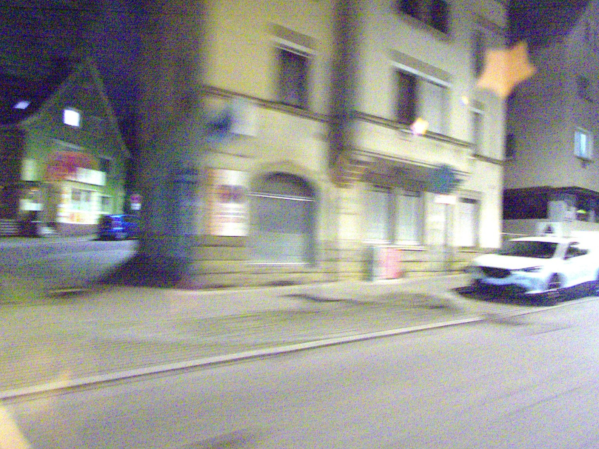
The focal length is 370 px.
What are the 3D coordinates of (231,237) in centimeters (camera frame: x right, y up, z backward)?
(-163, -30, -876)

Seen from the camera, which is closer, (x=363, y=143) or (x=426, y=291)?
(x=426, y=291)

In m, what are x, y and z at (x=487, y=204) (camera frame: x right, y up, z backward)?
(7.23, 0.75, -14.67)

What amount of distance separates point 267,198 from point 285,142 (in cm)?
145

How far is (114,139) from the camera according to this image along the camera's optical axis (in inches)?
1201

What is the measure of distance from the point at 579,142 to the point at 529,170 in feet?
11.2

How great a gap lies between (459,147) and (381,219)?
3.46 meters

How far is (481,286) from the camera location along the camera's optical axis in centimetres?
932

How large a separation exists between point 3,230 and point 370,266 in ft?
75.0

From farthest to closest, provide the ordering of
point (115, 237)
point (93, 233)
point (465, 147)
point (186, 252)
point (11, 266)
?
point (93, 233) > point (115, 237) > point (465, 147) > point (11, 266) > point (186, 252)

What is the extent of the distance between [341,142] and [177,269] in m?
5.67

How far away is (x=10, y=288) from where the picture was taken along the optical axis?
7.32 metres

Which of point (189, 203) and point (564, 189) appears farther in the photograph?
point (564, 189)

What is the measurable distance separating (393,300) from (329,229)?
3.07 meters

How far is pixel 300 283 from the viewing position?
9699 millimetres

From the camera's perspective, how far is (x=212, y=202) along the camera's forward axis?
850 cm

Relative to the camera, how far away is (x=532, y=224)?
18.6 meters

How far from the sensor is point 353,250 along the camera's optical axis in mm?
10864

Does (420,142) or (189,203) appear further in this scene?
(420,142)

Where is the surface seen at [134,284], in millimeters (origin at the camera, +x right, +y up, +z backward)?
(-3827, -1339, -8455)

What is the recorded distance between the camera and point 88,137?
91.4ft

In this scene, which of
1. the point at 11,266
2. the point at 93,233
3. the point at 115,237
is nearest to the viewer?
the point at 11,266

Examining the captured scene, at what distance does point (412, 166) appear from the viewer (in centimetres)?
1186
